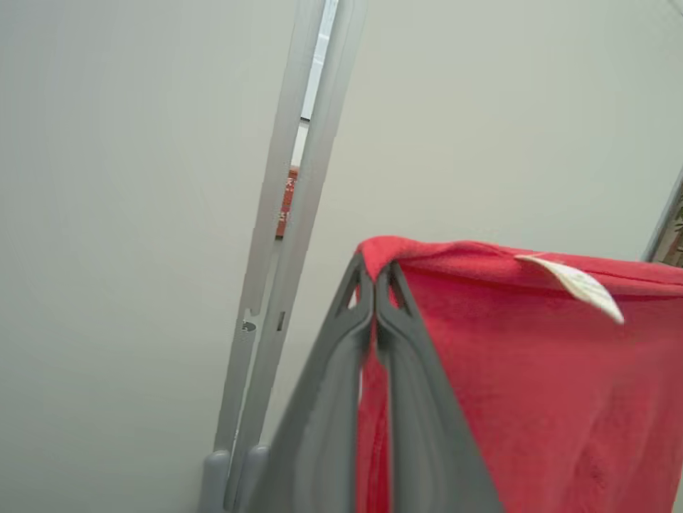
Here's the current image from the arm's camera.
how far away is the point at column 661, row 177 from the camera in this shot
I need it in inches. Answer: Roughly 32.9 in.
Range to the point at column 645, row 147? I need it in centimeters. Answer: 77.1 cm from the camera.
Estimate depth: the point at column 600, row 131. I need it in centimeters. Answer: I'd estimate 70.3 cm.
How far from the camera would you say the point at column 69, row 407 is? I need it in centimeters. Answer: Estimated at 48.5 cm.
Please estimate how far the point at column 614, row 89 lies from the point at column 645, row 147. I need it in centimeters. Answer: The distance is about 20.6 cm.
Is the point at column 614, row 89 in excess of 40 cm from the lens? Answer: yes
